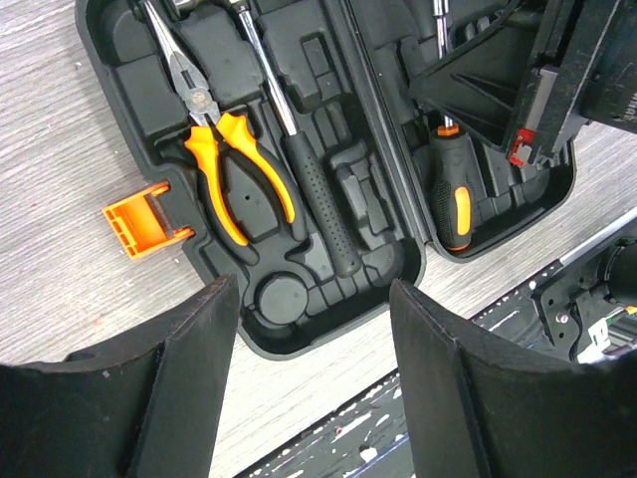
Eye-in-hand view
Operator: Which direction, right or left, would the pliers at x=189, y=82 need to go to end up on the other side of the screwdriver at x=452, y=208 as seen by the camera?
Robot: Right
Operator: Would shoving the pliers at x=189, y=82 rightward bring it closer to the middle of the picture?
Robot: Yes
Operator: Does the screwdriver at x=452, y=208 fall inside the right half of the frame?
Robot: Yes
